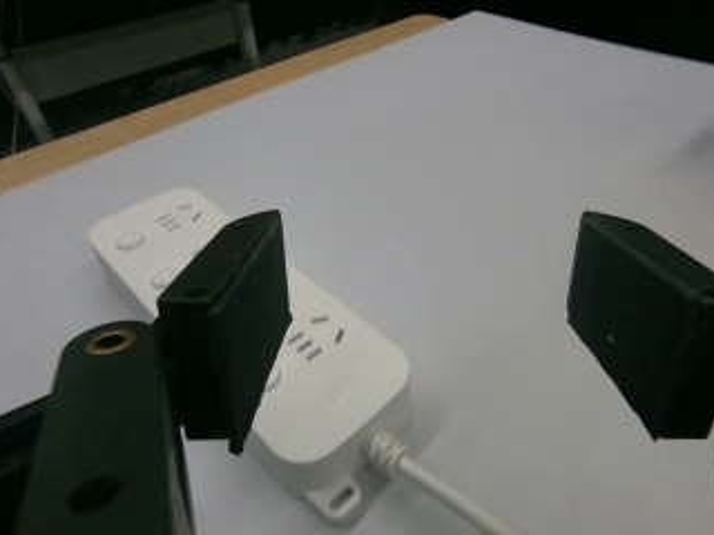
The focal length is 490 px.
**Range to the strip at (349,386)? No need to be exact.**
0.20 m

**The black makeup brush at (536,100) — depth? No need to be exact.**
no black makeup brush visible

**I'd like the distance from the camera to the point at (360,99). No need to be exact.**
0.48 m

